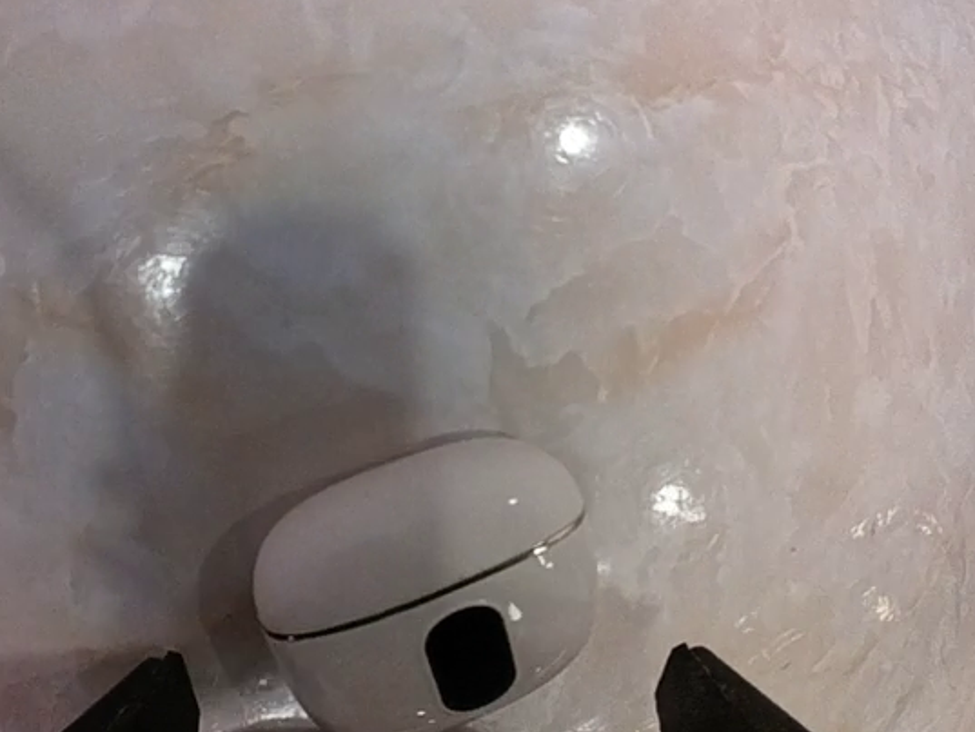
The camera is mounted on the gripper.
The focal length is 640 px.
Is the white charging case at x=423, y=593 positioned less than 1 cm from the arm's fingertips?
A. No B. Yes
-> A
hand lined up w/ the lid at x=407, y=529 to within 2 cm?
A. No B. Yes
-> A
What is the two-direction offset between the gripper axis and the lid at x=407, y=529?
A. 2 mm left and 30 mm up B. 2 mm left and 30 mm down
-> A
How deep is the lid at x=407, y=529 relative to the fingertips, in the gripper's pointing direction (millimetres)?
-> 6 mm
